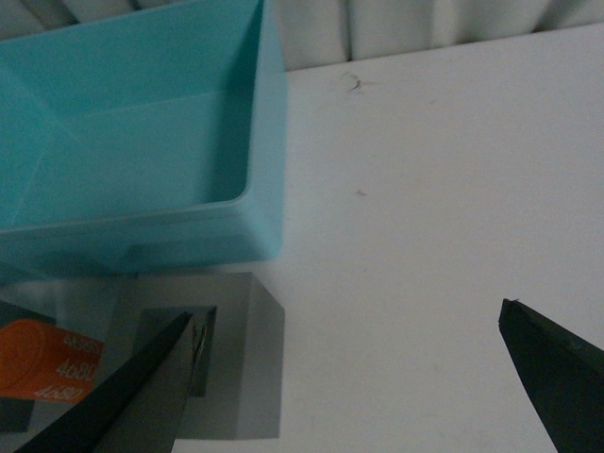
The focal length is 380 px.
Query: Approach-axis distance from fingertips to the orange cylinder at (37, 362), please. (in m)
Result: 0.079 metres
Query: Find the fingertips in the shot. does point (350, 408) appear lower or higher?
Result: Lower
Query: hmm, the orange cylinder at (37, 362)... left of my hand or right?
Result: Left
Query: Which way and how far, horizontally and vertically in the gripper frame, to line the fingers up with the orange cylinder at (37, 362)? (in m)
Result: Left: 0.169 metres, down: 0.112 metres
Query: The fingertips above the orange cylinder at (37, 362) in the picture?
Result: Yes
